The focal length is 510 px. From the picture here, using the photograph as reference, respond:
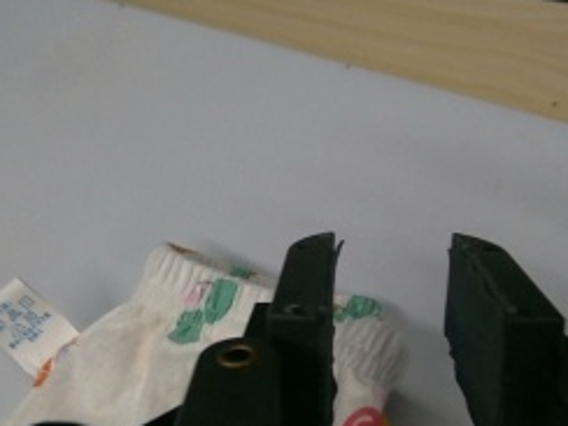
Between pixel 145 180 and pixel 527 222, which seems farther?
pixel 145 180

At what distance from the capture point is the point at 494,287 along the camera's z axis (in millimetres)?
76

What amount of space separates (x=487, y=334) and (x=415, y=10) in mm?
262

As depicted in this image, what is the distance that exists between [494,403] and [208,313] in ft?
0.330

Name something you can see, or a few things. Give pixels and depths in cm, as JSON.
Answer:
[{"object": "white care label", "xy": [24, 327], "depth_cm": 18.3}, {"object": "ribbed hem", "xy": [368, 331], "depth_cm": 13.1}]

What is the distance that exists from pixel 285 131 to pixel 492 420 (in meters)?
0.182

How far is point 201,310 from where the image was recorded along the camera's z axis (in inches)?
6.20

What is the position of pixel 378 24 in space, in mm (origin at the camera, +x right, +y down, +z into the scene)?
(56, -111, 298)

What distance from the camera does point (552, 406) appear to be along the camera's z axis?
67mm

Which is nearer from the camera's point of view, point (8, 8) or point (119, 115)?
point (119, 115)

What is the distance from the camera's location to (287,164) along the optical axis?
22.5 centimetres

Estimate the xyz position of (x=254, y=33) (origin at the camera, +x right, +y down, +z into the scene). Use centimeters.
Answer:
(-1.8, -11.5, 33.6)

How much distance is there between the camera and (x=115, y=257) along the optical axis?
0.750 ft

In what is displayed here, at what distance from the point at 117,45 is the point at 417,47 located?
190mm

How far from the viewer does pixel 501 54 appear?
0.249 meters

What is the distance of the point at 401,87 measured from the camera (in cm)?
22.8

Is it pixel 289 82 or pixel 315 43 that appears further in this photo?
pixel 315 43

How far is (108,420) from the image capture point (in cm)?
15.9
